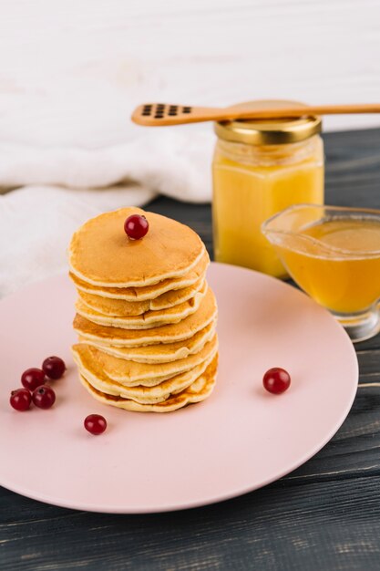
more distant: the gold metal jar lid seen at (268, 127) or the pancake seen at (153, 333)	the gold metal jar lid
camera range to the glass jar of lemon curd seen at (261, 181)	74.2 centimetres
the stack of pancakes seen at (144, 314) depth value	61.5 centimetres
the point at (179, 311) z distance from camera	61.9 centimetres
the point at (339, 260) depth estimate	68.1 centimetres
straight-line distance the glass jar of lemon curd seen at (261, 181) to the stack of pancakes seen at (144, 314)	16.4 centimetres
